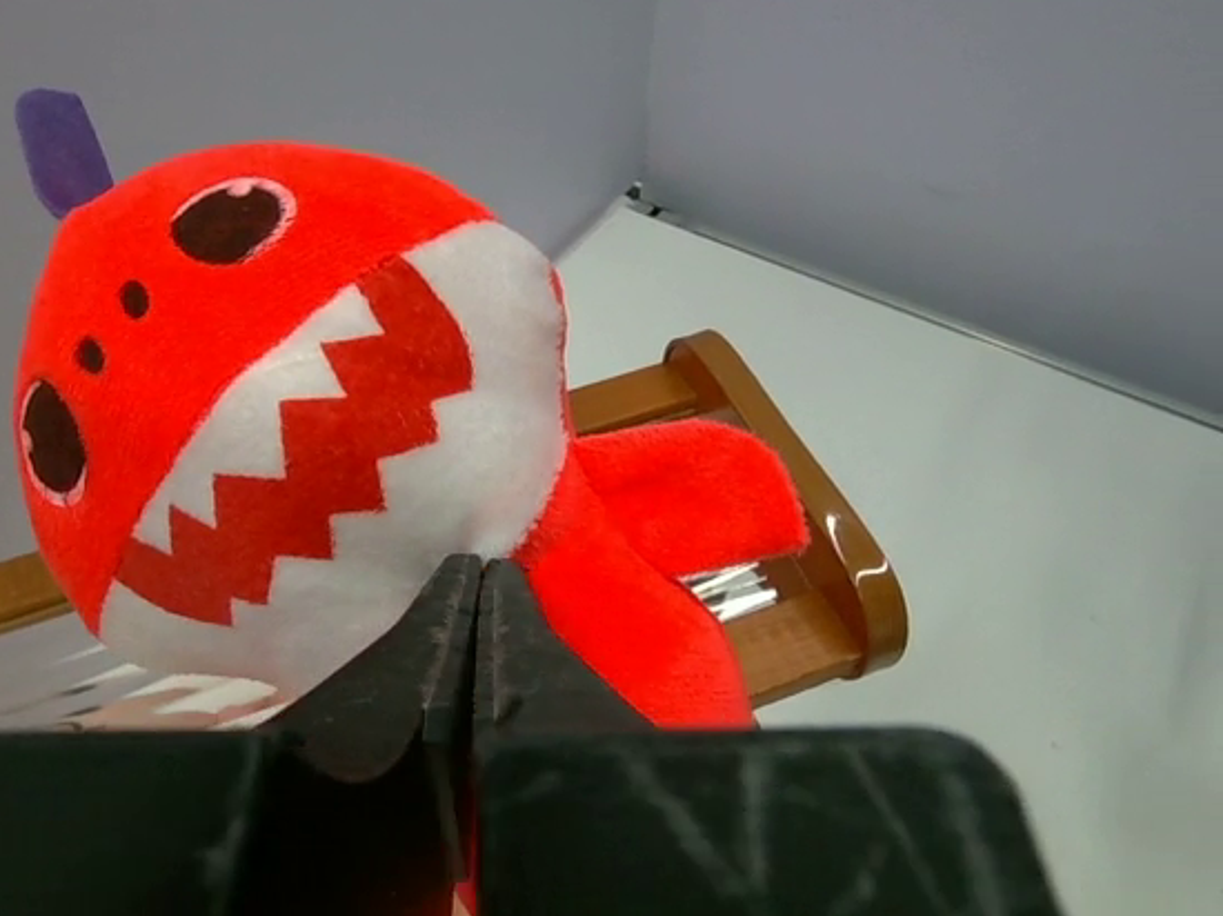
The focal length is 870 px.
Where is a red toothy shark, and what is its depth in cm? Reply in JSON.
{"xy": [292, 374], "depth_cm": 13.6}
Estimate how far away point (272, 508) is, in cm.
14.0
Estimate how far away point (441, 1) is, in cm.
50.2
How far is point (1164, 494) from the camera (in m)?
0.567
